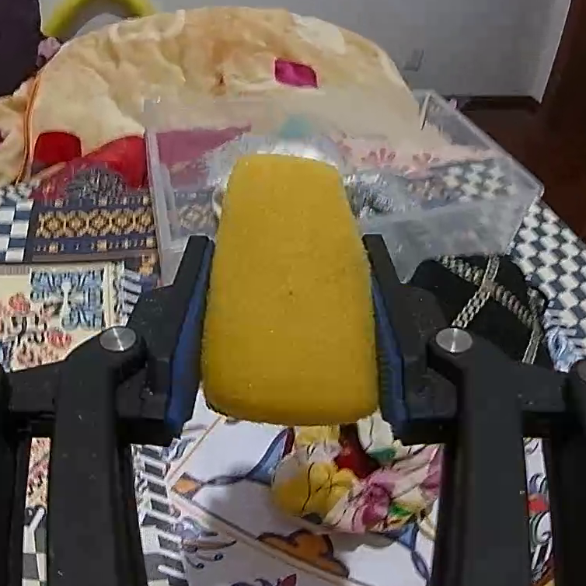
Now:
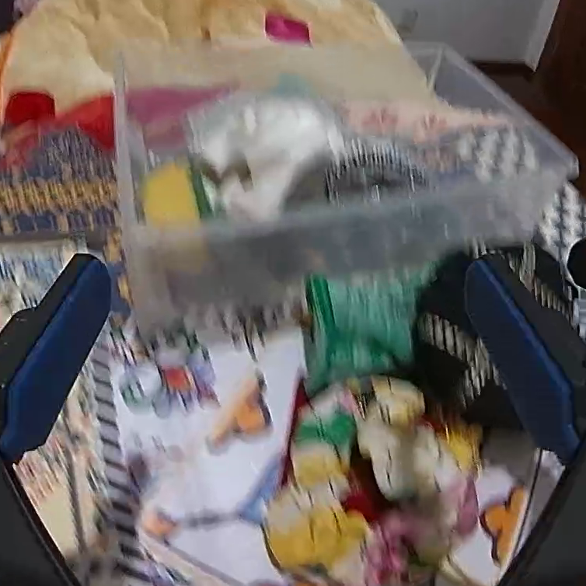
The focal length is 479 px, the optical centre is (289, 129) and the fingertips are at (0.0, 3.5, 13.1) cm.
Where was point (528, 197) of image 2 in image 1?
[507, 219]
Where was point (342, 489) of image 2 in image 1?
[334, 449]
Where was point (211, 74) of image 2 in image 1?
[225, 118]
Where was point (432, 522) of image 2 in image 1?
[407, 477]
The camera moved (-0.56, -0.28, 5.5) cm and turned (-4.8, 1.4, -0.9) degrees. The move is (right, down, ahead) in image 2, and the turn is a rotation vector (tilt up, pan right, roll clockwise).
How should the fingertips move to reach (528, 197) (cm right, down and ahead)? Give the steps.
Match in image 1: (507, 219)
Lens distortion: too large to triangulate
Depth ≈ 25.2 cm
Right of the camera ≈ 13.9 cm
Down from the camera ≈ 4.0 cm
From the fingertips = (right, down, depth) - fingertips = (13.9, 4.0, 25.2) - (0.0, 3.5, 13.1) = (13.9, 0.5, 12.1) cm
Between the fingers? no
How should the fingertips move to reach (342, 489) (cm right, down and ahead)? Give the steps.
Match in image 1: (334, 449)
Lens distortion: too large to triangulate
Depth ≈ 13.9 cm
Right of the camera ≈ 1.9 cm
Down from the camera ≈ 13.3 cm
From the fingertips = (right, down, depth) - fingertips = (1.9, 13.3, 13.9) - (0.0, 3.5, 13.1) = (1.9, 9.8, 0.8) cm
Between the fingers? no
